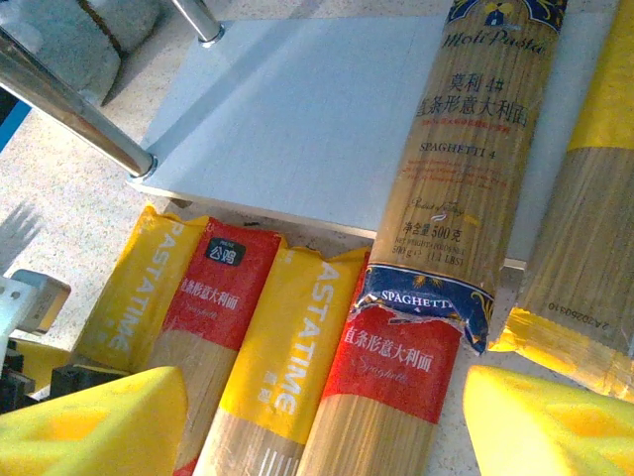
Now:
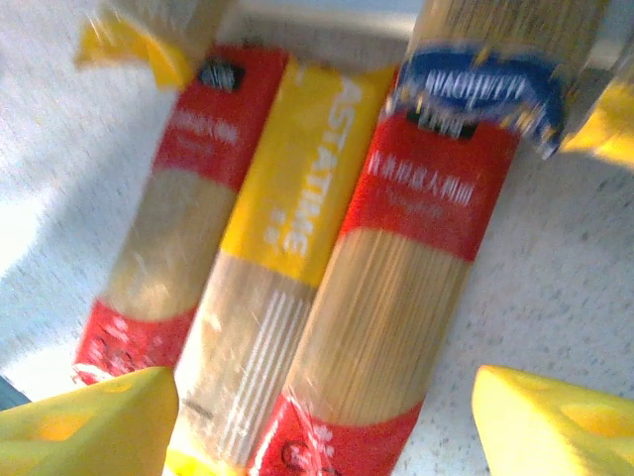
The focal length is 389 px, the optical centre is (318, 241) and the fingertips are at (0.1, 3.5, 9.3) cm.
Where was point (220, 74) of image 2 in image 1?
[225, 252]
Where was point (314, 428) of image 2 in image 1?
out of view
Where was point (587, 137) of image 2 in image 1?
[504, 346]
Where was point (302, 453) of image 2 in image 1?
out of view
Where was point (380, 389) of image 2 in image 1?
out of view
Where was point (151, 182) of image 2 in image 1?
[160, 340]
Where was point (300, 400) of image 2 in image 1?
out of view
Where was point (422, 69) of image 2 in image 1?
[377, 288]
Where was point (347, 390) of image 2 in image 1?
out of view
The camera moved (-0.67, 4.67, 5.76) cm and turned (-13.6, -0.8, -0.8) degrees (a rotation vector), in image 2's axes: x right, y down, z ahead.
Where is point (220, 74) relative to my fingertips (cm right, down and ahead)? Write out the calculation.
In image 1: (225, 252)
Lens distortion: small
Without the rotation = (225, 252) rotated by (13.6, 0.8, 0.8) degrees = (229, 157)
Shift in y = 157 - 74 = 83 px
Pixels from centre = 157 - 241 = -84 px
Depth = (focal length × move down - pixels from centre × move ahead) / shift = (389 × 4.67 - (-84) × 5.76) / 83 = (1816.63 - (-483.84)) / 83 = 2300.47 / 83 = 27.7 cm
Right of the camera = (x - centre x) × depth / focal length = (220 - 318) × 27.7 / 389 = -7.0 cm
Down from the camera = (y - centre y) × depth / focal length = (74 - 241) × 27.7 / 389 = -11.9 cm
Offset = (right, down, depth) - fingertips = (-7.0, -11.9, 27.7) - (0.1, 3.5, 9.3) = (-7.1, -15.4, 18.4) cm
Is that point where the fingertips would close? no
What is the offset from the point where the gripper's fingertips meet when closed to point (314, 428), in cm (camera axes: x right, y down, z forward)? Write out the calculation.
In image 1: out of view, so can't triangulate
Depth ≈ 21.2 cm
Right of the camera = (x - centre x) × depth / focal length = (314 - 318) × 21.2 / 389 = -0.2 cm
Down from the camera = (y - centre y) × depth / focal length = (428 - 241) × 21.2 / 389 = 10.2 cm
Offset = (right, down, depth) - fingertips = (-0.2, 10.2, 21.2) - (0.1, 3.5, 9.3) = (-0.3, 6.7, 11.9) cm
Is that point where the fingertips would close? no
